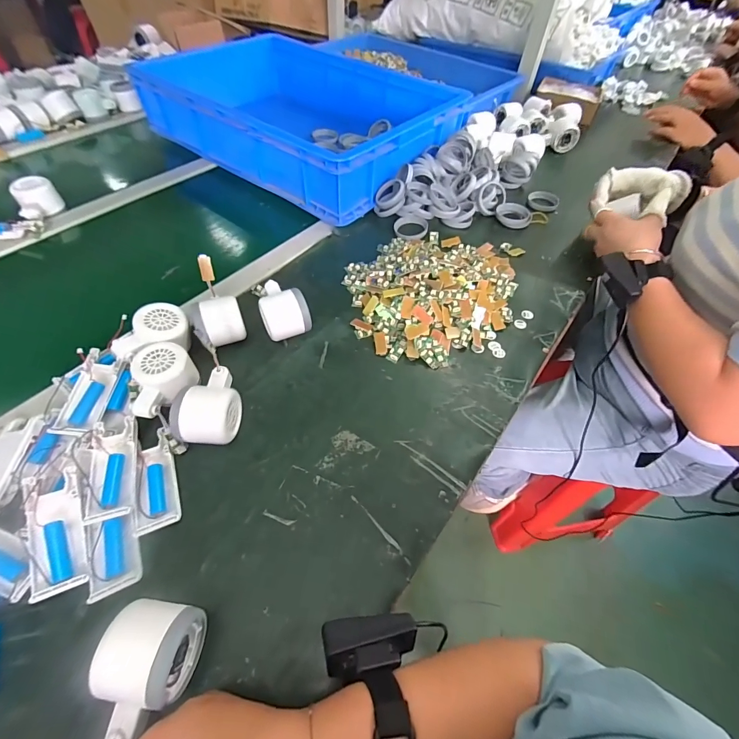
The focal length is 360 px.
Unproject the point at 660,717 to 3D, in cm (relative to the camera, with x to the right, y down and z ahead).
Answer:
(16.3, 19.5, 20.1)

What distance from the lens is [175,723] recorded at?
0.226 meters

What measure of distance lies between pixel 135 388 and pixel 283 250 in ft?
1.028

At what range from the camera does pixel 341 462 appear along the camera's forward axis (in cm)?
38.8

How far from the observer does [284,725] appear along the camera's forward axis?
21.7 centimetres

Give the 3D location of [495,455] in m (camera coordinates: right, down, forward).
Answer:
(0.214, 0.146, 0.613)

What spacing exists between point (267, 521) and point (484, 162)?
74.9cm

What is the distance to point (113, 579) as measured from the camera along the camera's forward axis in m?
0.311

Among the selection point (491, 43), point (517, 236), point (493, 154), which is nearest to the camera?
point (517, 236)

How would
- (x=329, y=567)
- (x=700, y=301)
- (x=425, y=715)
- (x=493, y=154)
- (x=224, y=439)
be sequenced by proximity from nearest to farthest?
(x=425, y=715) < (x=329, y=567) < (x=224, y=439) < (x=700, y=301) < (x=493, y=154)

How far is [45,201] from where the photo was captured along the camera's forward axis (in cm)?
58.8

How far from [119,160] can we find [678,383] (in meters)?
1.240

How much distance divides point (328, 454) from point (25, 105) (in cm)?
102.7

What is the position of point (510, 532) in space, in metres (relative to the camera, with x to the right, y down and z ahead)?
(0.382, 0.440, 0.973)

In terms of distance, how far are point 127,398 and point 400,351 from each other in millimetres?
322

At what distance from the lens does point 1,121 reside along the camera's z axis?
0.736 m

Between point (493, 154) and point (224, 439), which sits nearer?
point (224, 439)

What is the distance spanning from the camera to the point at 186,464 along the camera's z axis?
38.0 cm

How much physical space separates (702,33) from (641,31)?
1.292 feet

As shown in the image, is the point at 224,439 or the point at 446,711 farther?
the point at 224,439

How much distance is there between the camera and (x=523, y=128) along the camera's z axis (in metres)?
0.816

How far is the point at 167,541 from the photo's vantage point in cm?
33.5
